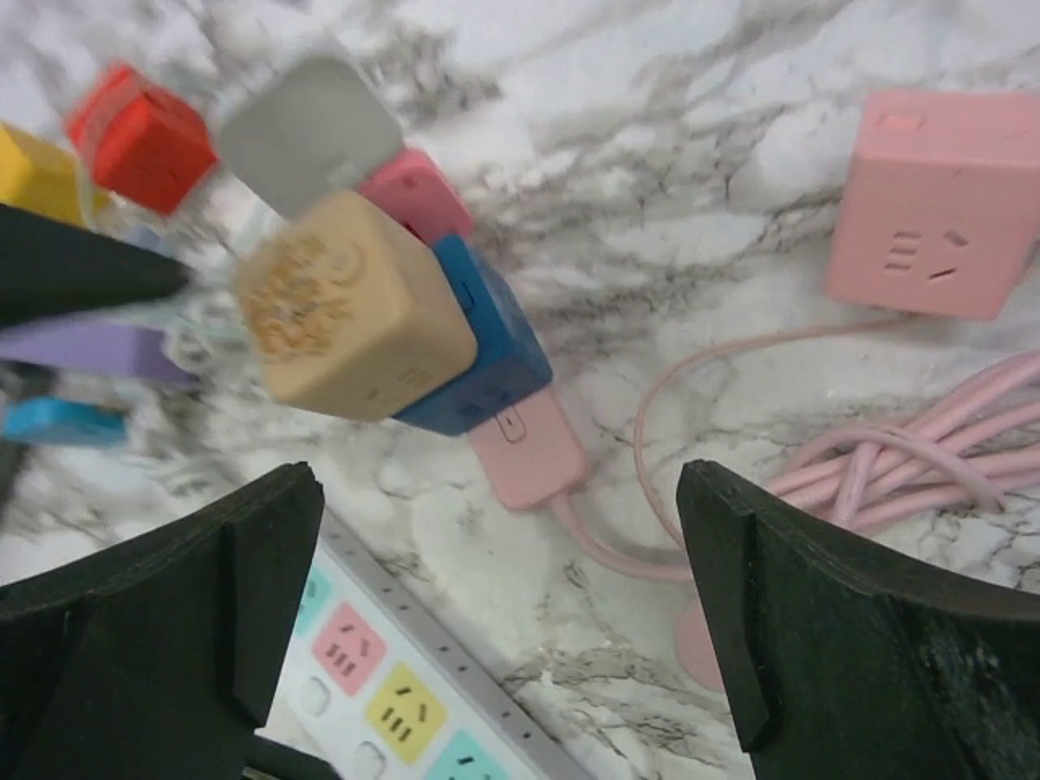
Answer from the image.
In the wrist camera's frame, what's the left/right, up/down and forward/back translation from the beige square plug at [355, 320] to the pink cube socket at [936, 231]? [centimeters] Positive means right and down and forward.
19.0, -3.2, 1.8
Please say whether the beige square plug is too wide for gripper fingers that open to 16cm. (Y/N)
N
